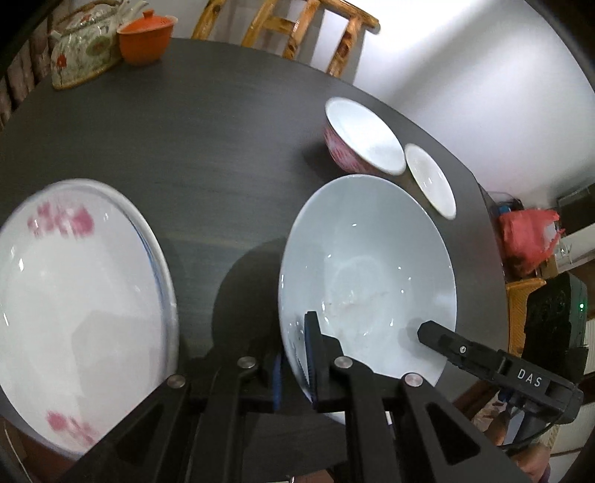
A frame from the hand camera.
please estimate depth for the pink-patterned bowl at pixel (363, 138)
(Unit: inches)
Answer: I'd say 9.9 in.
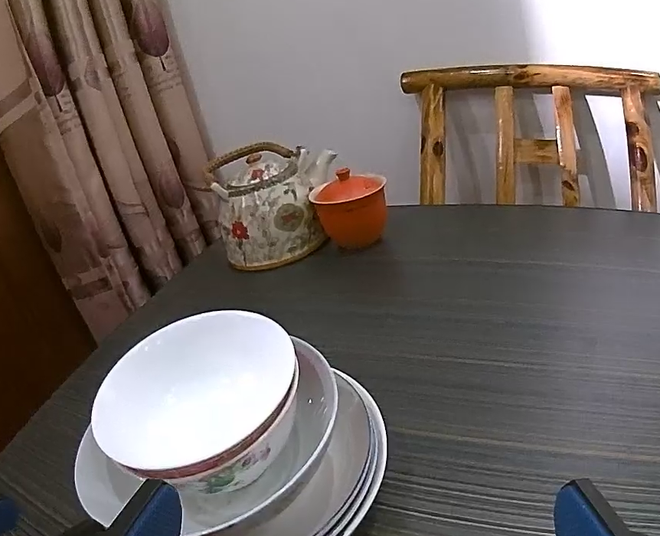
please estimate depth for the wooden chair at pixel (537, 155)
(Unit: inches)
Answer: I'd say 24.8 in.
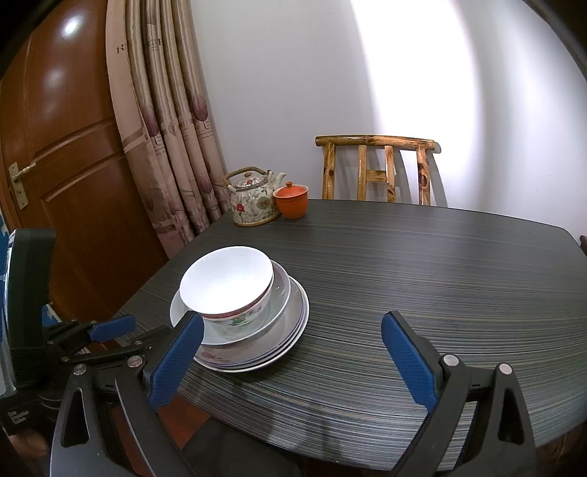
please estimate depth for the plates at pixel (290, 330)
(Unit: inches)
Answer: I'd say 9.7 in.
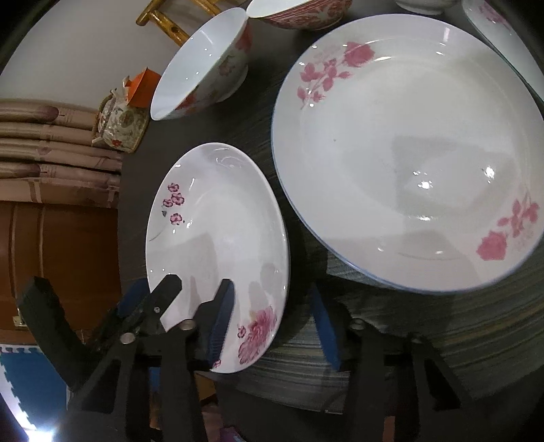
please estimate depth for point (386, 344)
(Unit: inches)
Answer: I'd say 2.4 in.
